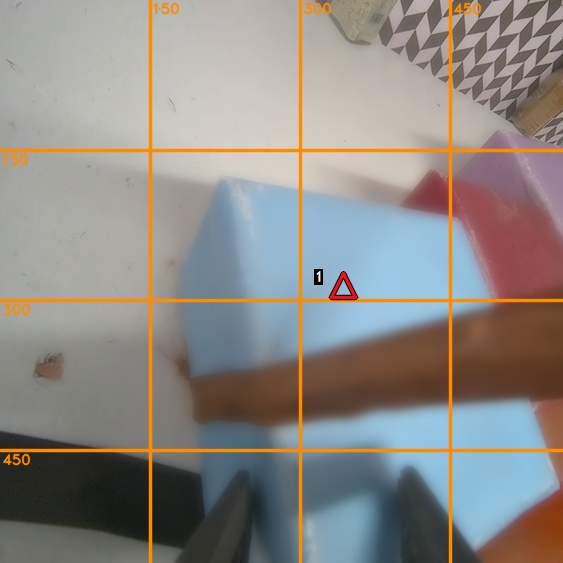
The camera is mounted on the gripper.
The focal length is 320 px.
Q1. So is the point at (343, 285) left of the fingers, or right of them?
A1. Horizontally, the point at (343, 285) is offset from the gripper to the right.

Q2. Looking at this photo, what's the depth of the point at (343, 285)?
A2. From the viewpoint of this photo, the point at (343, 285) is 0.120 m away.

